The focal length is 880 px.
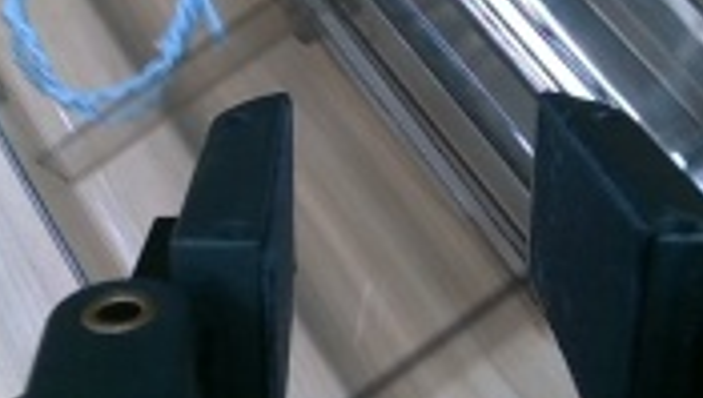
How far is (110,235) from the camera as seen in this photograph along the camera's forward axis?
25.3 centimetres

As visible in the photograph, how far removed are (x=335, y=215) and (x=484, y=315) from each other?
0.049m

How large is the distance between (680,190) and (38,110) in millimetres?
224

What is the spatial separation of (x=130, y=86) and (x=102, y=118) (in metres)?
0.013

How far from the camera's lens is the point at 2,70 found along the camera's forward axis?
0.267 metres

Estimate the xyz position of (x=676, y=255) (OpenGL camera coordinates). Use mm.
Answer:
(27, -4, -73)

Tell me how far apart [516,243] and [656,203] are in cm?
16.9

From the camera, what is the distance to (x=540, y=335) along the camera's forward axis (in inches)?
9.48

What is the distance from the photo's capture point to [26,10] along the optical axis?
271 millimetres

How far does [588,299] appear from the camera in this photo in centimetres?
8.6

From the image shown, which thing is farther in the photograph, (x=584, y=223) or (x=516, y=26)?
(x=516, y=26)

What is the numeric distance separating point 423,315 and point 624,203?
16.9 cm

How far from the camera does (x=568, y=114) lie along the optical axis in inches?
3.67

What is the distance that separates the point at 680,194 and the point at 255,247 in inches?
1.49

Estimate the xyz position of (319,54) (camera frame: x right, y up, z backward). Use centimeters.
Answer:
(-1.0, 4.4, -26.3)

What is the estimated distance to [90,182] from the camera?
257mm

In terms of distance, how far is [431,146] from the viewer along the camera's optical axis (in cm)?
25.4

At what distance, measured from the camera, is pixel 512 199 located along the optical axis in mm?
248

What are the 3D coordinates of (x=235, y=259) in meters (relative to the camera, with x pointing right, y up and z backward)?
(-0.010, -0.005, -0.073)
